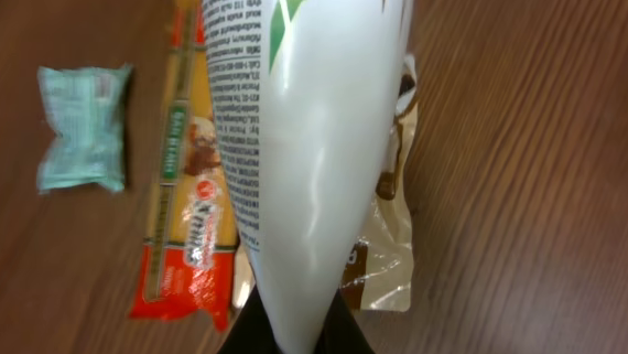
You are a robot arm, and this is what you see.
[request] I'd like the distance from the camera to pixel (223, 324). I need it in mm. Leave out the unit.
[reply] 315
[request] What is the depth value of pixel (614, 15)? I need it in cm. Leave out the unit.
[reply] 34.9
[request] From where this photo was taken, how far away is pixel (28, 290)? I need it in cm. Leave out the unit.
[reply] 34.5
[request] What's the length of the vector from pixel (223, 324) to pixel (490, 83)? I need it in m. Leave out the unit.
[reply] 0.335
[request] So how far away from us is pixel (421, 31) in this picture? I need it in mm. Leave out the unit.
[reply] 355
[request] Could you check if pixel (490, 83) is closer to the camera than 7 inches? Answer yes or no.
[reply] No.
